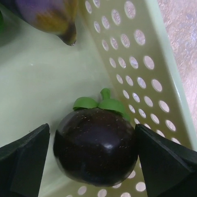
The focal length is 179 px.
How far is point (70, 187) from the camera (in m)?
0.17
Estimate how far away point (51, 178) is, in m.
0.17
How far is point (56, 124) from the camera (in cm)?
16.0
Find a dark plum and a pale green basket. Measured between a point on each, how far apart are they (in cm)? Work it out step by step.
Dark plum: at (96, 146), depth ≈ 10.7 cm
Pale green basket: at (139, 61), depth ≈ 11.1 cm
Offset across the image ≈ 5.8 cm
Depth offset = 11.1 − 10.7 = 0.4 cm
Distance = √(offset across the image² + depth offset²) = √(5.8² + 0.4²) = 5.8 cm
